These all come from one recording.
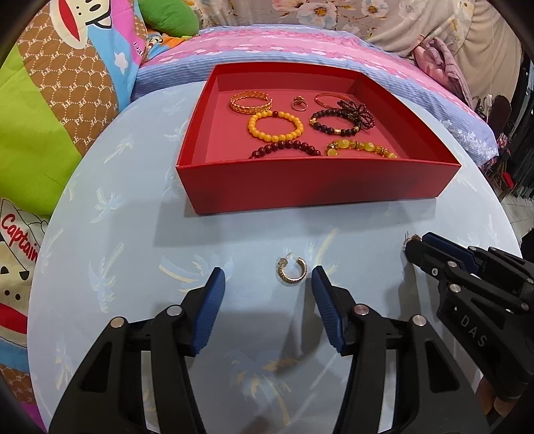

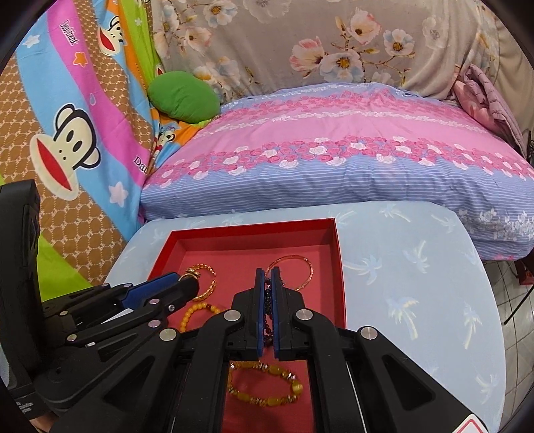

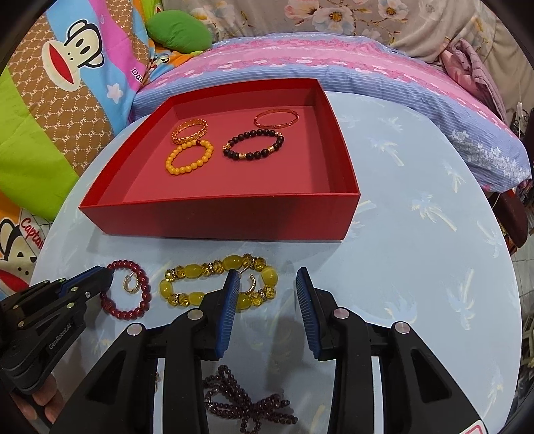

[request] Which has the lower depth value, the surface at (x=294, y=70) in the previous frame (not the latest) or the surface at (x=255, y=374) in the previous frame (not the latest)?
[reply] surface at (x=255, y=374) in the previous frame (not the latest)
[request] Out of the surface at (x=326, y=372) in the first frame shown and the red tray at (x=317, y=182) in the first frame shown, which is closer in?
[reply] surface at (x=326, y=372) in the first frame shown
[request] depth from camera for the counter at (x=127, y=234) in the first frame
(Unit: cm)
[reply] 13.7
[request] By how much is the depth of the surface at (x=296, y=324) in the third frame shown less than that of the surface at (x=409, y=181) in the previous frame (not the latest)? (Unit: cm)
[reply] 17.6
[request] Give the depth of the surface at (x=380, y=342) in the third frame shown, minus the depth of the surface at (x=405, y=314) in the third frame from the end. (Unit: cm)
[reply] -4.4
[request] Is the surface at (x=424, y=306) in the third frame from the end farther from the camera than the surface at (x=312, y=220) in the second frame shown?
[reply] No
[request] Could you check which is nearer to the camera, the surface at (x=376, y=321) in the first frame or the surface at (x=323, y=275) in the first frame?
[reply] surface at (x=376, y=321) in the first frame
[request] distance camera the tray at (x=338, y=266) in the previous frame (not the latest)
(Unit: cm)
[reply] 20.7
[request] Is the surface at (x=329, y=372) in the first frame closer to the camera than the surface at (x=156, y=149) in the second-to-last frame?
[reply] Yes
